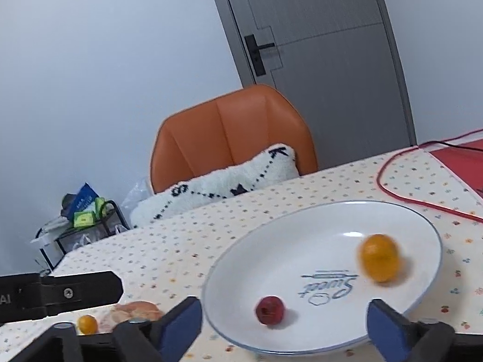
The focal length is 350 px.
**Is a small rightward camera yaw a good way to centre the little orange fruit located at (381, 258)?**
yes

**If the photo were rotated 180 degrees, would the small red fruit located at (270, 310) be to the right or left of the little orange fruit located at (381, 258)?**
right

